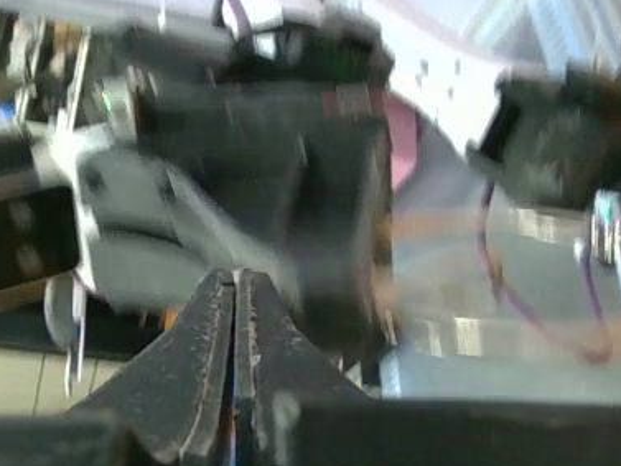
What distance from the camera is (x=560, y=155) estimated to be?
16.54 inches

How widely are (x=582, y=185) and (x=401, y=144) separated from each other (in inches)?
16.69

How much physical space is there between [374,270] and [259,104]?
0.268 feet

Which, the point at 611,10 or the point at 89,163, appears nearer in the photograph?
the point at 89,163

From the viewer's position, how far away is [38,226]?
0.819 feet

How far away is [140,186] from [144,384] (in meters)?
0.140

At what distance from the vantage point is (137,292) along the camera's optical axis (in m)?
0.230

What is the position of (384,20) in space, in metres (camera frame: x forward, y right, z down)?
(0.510, 0.052, -0.154)

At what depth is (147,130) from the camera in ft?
0.771

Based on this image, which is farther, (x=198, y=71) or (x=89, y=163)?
(x=198, y=71)

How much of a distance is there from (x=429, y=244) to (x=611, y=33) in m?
0.301

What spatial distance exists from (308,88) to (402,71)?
0.563 ft

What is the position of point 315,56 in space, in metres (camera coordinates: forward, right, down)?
(0.340, 0.002, -0.085)

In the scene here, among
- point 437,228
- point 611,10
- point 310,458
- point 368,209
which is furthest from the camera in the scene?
point 437,228

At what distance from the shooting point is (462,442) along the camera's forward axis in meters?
0.035

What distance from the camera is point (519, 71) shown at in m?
0.446

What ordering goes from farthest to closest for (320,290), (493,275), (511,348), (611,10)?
(493,275)
(511,348)
(611,10)
(320,290)

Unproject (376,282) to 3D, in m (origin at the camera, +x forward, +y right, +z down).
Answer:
(0.164, 0.014, 0.011)

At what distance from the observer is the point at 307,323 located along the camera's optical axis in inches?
6.03

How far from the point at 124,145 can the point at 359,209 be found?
0.083 meters

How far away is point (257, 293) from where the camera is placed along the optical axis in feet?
0.397

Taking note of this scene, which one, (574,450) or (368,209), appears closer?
(574,450)

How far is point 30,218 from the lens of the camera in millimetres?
247
